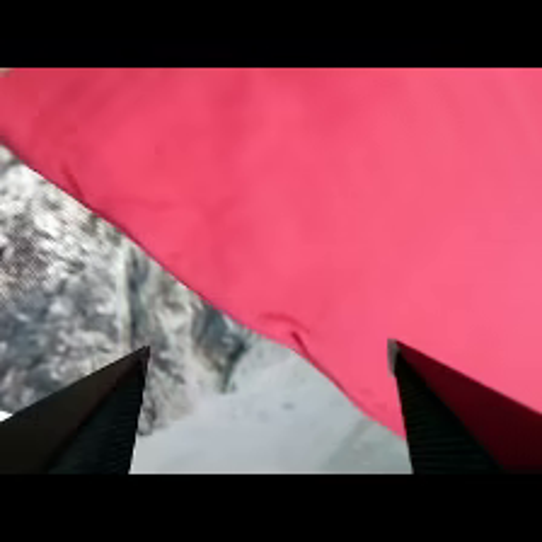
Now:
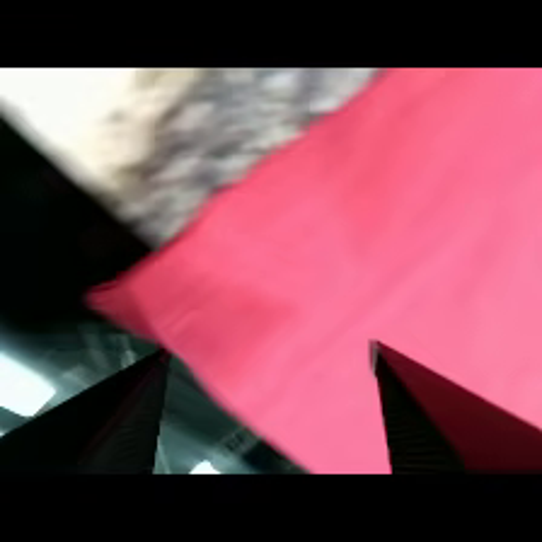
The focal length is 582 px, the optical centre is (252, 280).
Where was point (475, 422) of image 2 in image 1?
on the gripper
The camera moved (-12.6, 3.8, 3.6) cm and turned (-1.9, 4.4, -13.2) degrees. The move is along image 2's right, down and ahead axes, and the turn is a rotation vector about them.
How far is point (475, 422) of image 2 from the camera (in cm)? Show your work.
Match in image 1: it moves with the camera, so can't triangulate
Depth: about 8.0 cm
